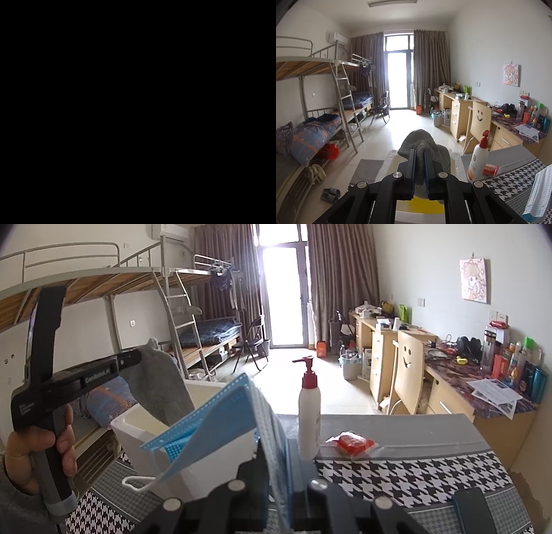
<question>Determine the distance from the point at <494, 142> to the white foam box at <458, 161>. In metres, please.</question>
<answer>0.967</answer>
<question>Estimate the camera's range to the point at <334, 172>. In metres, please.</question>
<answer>1.163</answer>
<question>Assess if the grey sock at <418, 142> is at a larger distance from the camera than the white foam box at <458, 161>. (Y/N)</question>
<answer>N</answer>
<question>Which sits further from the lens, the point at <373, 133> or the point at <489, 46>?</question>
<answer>point at <373, 133></answer>
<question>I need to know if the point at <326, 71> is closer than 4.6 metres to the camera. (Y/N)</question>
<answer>Y</answer>
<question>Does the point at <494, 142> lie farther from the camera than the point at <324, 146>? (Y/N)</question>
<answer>N</answer>
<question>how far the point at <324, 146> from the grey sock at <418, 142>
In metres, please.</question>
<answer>1.866</answer>
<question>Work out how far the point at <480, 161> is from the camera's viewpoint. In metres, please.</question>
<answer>0.285</answer>
